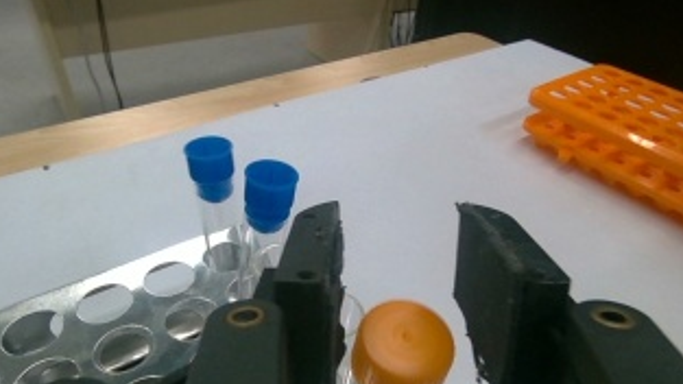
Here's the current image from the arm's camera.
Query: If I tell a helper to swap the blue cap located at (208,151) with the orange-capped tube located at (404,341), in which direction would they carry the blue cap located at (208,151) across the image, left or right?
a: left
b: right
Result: b
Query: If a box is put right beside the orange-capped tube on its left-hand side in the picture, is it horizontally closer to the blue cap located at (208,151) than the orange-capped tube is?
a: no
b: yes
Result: b
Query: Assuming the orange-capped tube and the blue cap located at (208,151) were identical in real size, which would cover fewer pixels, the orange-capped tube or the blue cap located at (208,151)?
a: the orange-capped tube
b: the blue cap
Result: b
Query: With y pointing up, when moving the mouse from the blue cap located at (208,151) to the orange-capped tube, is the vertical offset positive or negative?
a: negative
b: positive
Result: a
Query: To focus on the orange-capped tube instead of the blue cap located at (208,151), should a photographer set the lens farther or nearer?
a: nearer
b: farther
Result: a
